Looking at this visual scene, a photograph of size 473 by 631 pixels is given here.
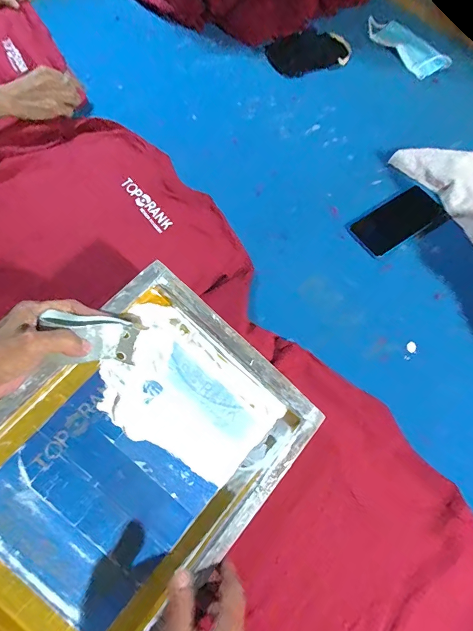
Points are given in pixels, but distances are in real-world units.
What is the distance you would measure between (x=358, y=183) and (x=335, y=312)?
267mm

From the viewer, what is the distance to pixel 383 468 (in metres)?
0.48

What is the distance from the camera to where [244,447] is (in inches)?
18.65

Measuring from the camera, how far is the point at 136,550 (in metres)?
0.42

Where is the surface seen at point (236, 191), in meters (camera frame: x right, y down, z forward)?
(0.000, -0.221, 0.661)

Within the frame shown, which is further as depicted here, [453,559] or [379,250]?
[379,250]

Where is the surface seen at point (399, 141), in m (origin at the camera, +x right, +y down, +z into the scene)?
(0.319, -0.340, 0.726)

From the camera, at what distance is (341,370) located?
556 mm

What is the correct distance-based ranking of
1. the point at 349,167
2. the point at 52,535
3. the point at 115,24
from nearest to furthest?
1. the point at 52,535
2. the point at 349,167
3. the point at 115,24

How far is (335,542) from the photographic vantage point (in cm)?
45.0

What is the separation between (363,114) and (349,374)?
21.10 inches

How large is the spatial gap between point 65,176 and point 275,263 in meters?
0.41

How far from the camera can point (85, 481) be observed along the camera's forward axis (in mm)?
431

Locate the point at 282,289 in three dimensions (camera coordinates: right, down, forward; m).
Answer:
(0.072, -0.041, 0.574)

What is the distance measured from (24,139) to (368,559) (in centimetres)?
85.6

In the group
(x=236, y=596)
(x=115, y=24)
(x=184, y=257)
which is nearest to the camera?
(x=236, y=596)

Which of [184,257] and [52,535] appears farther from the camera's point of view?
[184,257]

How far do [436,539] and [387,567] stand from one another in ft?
0.22

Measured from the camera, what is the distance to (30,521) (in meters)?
0.41

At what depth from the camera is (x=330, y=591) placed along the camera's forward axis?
0.43 meters

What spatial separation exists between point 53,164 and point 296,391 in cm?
58.3

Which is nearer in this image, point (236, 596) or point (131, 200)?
point (236, 596)

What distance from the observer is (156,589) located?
1.372ft
